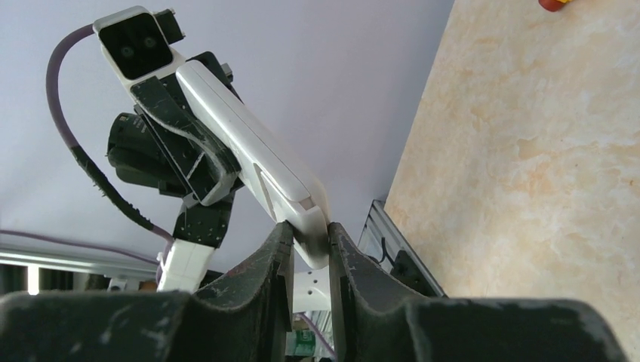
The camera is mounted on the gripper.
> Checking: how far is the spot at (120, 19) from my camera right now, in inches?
approx. 9.2 in
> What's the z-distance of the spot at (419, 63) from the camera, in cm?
approx. 72.3 cm
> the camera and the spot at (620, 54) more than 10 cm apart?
yes
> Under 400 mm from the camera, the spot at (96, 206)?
no
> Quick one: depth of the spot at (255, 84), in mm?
approx. 692 mm
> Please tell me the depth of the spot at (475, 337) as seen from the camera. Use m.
approx. 0.031 m
